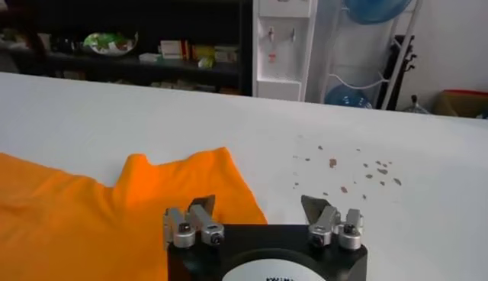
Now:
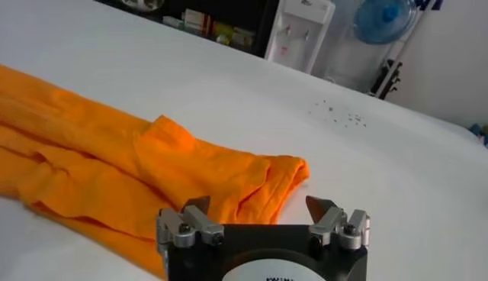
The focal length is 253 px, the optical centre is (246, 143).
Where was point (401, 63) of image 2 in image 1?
[413, 36]
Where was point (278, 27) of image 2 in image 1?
[259, 35]
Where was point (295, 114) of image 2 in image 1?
[271, 201]
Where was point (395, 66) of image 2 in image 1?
[407, 41]
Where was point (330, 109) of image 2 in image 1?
[333, 164]
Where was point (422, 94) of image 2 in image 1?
[447, 64]
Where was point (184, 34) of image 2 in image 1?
[115, 89]
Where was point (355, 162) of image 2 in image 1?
out of view
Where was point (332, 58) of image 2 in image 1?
[329, 51]
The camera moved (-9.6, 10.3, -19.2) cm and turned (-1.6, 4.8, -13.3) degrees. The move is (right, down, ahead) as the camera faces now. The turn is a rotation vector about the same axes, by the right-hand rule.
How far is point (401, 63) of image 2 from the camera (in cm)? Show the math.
Same point in image 1: (413, 36)
Lens distortion: small
With the camera's turn undone = (413, 36) rotated by (1.6, -4.8, 13.3) degrees = (405, 71)
Parallax in y = 71 - 63 = 8 px, too small to triangulate
Depth ~ 159.5 cm
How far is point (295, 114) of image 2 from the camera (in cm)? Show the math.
Same point in image 1: (271, 201)
Lens distortion: small
With the camera's turn undone = (271, 201) rotated by (1.6, -4.8, 13.3) degrees = (237, 195)
Parallax in y = 195 - 114 = 81 px
Pixels from centre = 195 - 143 = 52 px
Depth = (focal length * move down - pixels from centre * move ahead) / parallax = (253 * 10.3 - 52 * (-19.2)) / 81 = (2605.9 - (-998.4)) / 81 = 3604.3 / 81 = 44.5 cm
